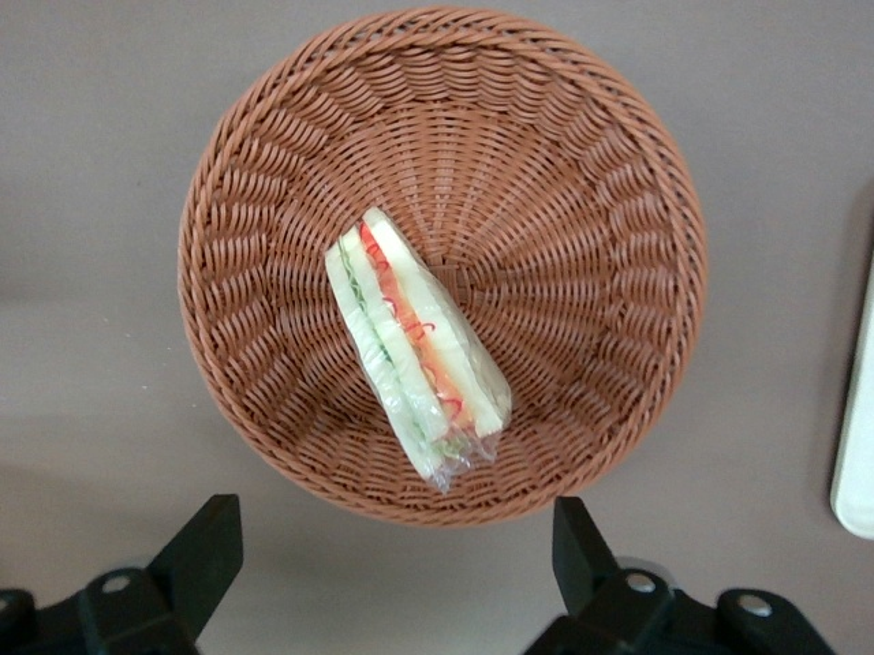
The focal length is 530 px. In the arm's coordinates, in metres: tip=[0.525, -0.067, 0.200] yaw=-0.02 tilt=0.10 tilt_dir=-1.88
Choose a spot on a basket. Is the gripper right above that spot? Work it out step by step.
Basket: pixel (533, 178)
Where the gripper would land: (418, 398)
Offset right in the picture ~ 0.064 m
Offset up in the picture ~ 0.102 m
Picture right, in the arm's axes = (cos(yaw), sin(yaw)) = (cos(-0.02), sin(-0.02)) = (1.000, -0.020)
Picture up, in the arm's axes = (-sin(yaw), cos(yaw)) = (0.020, 1.000)
Move = offset right * picture right + offset up * picture up = 0.064 * (1.000, -0.020) + 0.102 * (0.020, 1.000) = (0.066, 0.101) m
Goal = tip + move = (0.525, -0.067) + (0.066, 0.101) = (0.591, 0.034) m
Length of the move = sqrt(0.066**2 + 0.101**2) = 0.121 m
Lined up (within 0.02 m)? 0.121 >= 0.02, so no
